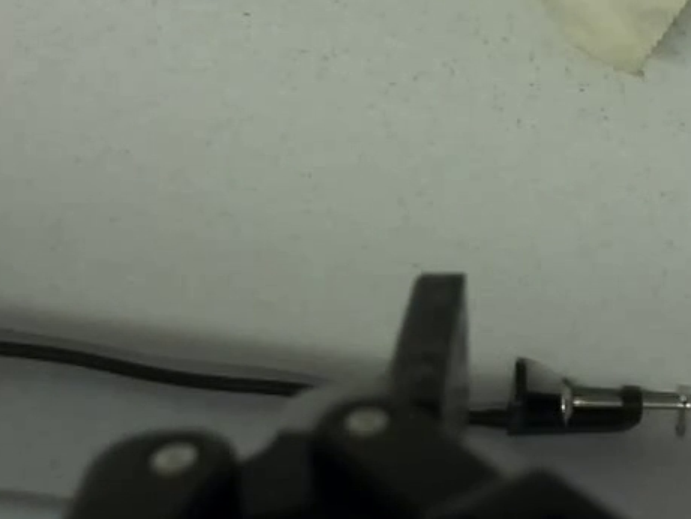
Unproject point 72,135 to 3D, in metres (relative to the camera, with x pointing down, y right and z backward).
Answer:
(-0.066, -0.140, -0.611)

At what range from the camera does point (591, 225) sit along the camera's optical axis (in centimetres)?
57.6

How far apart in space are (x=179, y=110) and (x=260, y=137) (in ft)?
0.14

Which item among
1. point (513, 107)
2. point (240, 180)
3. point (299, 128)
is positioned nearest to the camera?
point (513, 107)

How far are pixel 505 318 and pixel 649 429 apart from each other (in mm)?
145

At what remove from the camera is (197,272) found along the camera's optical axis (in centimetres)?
68.7

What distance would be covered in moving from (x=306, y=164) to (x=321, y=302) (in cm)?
12.3

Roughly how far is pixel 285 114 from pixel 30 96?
132 millimetres

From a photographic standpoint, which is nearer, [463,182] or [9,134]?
[463,182]

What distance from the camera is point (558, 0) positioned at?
440 millimetres

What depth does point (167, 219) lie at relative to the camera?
65.3 cm

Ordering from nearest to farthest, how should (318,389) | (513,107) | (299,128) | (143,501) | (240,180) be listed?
(143,501) < (513,107) < (299,128) < (240,180) < (318,389)

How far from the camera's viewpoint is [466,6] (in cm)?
48.1

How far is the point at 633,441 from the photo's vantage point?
72.1 centimetres

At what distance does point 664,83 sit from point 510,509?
0.43 m

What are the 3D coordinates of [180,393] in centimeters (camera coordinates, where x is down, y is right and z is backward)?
(8.6, -10.4, -76.3)

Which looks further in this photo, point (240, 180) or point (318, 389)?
point (318, 389)

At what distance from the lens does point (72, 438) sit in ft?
2.46

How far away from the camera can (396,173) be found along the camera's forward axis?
578 mm

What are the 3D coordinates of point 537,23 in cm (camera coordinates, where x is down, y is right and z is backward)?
(-10.5, 8.5, -47.8)

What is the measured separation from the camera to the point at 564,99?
0.51m

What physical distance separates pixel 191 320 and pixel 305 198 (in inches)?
6.13

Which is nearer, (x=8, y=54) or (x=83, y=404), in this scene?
(x=8, y=54)
